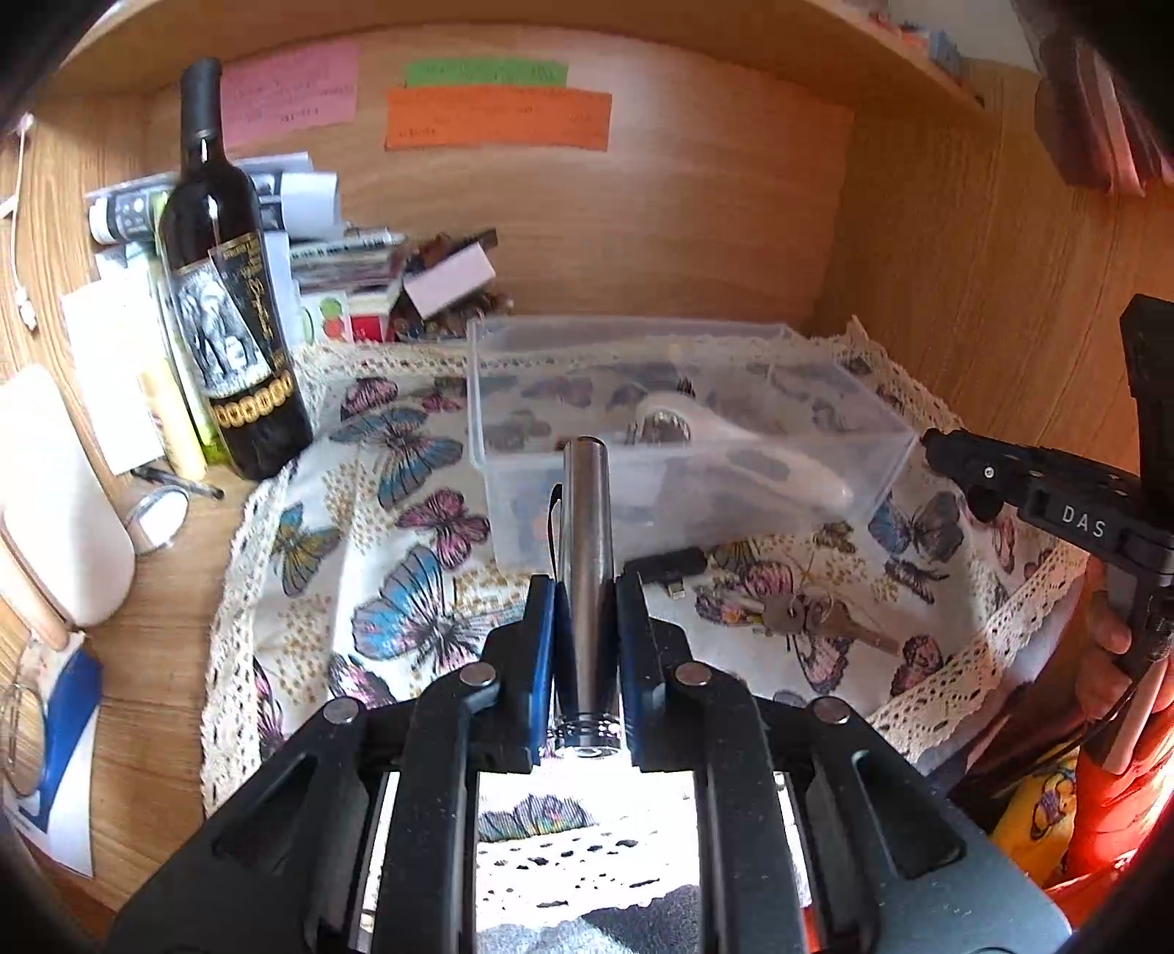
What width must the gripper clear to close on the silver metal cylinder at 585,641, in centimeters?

~1.4 cm

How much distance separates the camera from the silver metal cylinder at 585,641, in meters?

~0.102 m

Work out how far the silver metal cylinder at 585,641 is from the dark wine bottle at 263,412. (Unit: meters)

~0.258 m

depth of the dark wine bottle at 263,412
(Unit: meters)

~0.233 m

